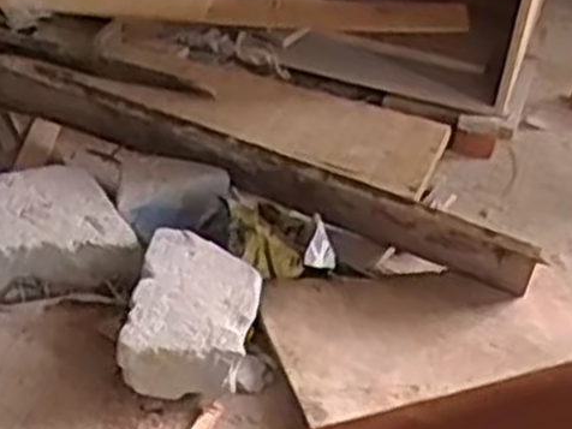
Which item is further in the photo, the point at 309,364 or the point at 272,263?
the point at 272,263

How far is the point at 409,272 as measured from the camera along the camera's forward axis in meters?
1.132

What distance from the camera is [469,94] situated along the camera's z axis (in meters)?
1.443

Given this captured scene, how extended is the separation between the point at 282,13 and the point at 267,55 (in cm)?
6.9

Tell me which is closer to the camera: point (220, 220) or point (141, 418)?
point (141, 418)

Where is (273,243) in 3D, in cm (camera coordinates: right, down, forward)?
(-1.4, 3.2, 105.5)

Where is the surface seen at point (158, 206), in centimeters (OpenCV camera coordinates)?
(-14.7, -1.0, 109.3)

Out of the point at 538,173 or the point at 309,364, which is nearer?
the point at 309,364

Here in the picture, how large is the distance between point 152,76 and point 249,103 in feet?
0.520

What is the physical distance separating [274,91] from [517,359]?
0.542m

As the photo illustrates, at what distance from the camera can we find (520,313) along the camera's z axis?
1.069m

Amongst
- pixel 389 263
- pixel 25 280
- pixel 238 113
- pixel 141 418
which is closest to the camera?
pixel 141 418

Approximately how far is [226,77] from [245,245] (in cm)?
39.3

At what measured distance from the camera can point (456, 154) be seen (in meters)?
1.383

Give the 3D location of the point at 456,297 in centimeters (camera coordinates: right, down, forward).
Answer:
(19.0, 9.3, 109.3)

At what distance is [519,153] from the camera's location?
1.390m

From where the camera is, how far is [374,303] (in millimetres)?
1049

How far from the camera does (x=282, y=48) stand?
148.8 centimetres

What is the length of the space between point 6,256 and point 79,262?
77mm

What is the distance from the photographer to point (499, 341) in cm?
103.9

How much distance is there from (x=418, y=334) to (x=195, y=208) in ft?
0.982

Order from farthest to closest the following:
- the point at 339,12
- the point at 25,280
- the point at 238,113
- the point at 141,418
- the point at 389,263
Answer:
the point at 339,12, the point at 238,113, the point at 389,263, the point at 25,280, the point at 141,418

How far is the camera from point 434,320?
104.6 centimetres
